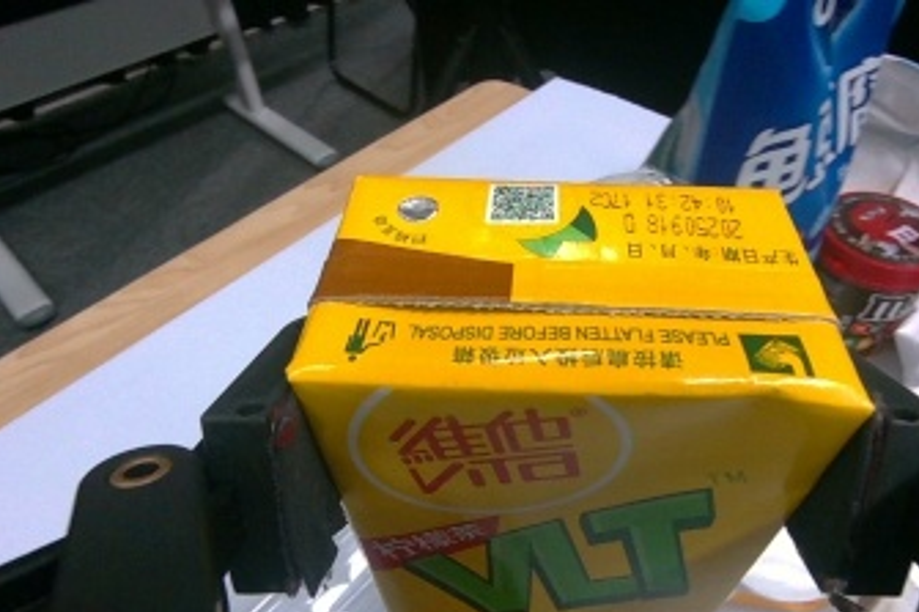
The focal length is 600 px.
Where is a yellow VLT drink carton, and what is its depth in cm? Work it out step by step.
Pixel: (582, 393)
Endpoints: (307, 412), (855, 429)
Apparent size = √((855 - 307)² + (429 - 412)²) = 548 px
True size ≈ 6.7 cm
Distance = focal length · true size / apparent size = 600 · 6.7 / 548 = 7.3 cm
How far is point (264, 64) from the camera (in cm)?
195.1
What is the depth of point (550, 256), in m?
0.083
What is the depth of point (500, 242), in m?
0.085
